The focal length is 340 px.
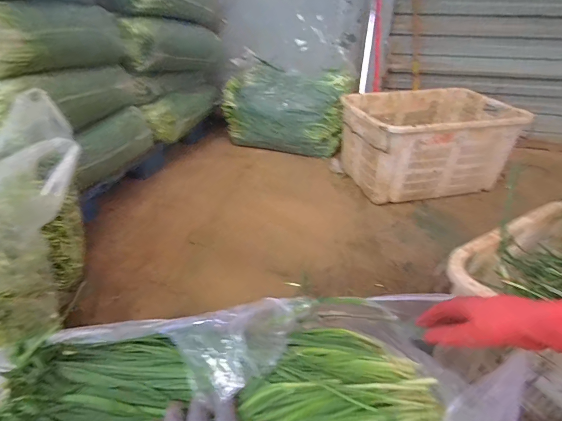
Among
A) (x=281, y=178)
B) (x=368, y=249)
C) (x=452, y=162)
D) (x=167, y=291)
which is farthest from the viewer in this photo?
(x=281, y=178)

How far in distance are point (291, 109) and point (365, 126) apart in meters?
0.458

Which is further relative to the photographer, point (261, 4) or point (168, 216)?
point (261, 4)

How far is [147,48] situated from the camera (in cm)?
136.3

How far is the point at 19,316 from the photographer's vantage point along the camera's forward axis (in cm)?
64.4

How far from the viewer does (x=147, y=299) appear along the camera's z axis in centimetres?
95.9

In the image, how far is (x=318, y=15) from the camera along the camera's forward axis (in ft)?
5.248

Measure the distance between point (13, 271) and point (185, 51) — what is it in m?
1.225

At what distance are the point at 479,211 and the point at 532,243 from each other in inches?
29.34

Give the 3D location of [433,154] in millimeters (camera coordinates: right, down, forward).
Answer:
(575, -212, 1289)

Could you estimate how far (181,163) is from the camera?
168.2 centimetres

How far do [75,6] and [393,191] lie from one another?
129.5cm

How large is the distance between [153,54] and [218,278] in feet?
3.153

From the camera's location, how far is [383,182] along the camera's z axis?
132.5 cm

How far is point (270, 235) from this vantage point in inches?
49.12

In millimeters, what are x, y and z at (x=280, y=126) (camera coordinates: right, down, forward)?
(-1, -408, 1672)

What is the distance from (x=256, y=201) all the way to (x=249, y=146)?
44.9 centimetres

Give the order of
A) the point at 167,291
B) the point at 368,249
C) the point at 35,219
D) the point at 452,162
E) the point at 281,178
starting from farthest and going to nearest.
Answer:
the point at 281,178
the point at 452,162
the point at 368,249
the point at 167,291
the point at 35,219

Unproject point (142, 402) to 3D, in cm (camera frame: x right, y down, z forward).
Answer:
(-15.4, 21.3, 38.1)

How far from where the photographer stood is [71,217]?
3.194 ft

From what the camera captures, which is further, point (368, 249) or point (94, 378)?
point (368, 249)

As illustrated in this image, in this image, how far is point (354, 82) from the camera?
5.456 feet

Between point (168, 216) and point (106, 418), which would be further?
point (168, 216)
